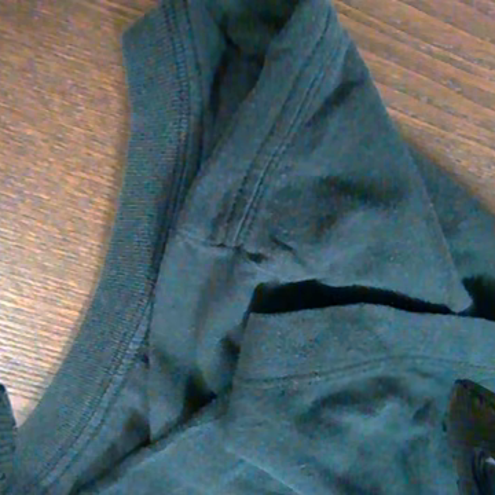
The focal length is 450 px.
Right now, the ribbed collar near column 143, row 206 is 81 millimetres from the gripper tips.
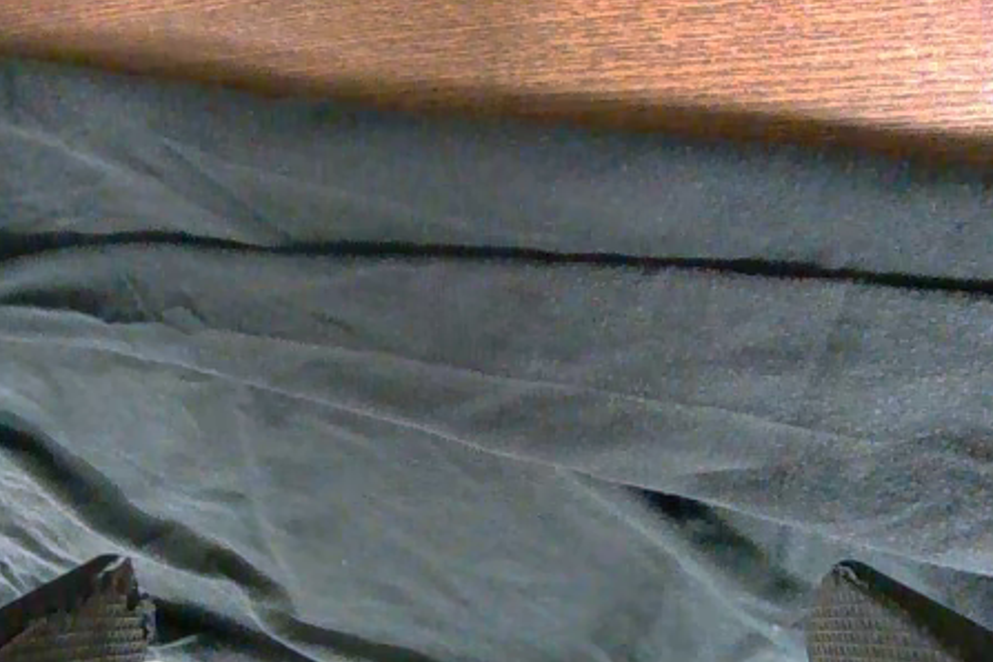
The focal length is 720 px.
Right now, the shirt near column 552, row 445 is 121 millimetres from the gripper tips.
